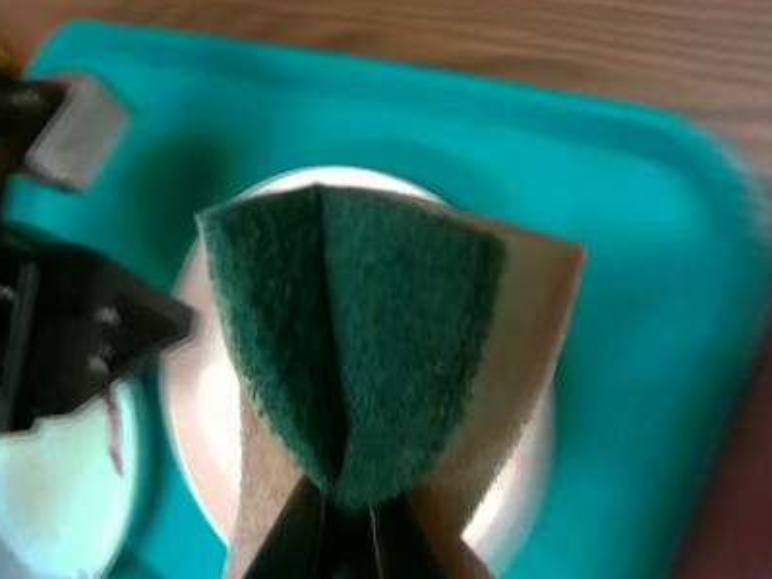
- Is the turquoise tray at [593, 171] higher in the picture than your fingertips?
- Yep.
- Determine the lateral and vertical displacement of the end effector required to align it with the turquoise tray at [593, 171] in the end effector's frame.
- Right: 0.091 m, then up: 0.011 m.
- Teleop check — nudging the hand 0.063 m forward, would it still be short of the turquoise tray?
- Yep.
